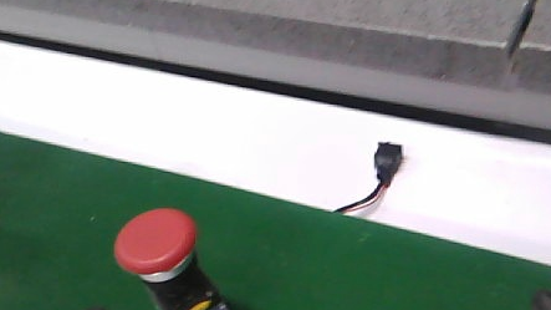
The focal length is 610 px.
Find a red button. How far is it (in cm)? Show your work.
Location: (158, 238)
Endpoints: (114, 248), (195, 233)
Size in pixels = √((195 − 114)² + (248 − 233)²) = 82 px
Real size ≈ 3.5 cm
Depth = focal length × real size / size in pixels = 610 × 3.5 / 82 = 26.0 cm
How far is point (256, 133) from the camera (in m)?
0.551
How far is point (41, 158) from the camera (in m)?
0.457
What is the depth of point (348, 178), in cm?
49.5
